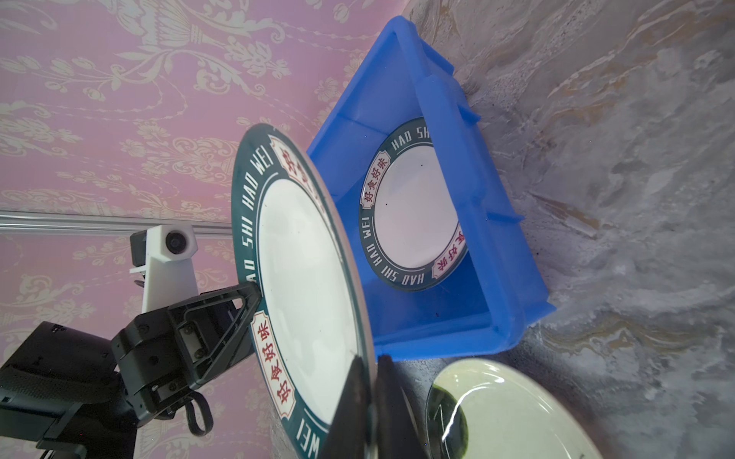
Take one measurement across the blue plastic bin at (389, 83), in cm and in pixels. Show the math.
True size ≈ 24.2 cm
Edge pixels: (366, 55), (473, 354)
Size in pixels = √((473 - 366)² + (354 - 55)²) = 318 px
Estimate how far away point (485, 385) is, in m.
0.227
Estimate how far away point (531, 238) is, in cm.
21.2
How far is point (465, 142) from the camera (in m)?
0.157
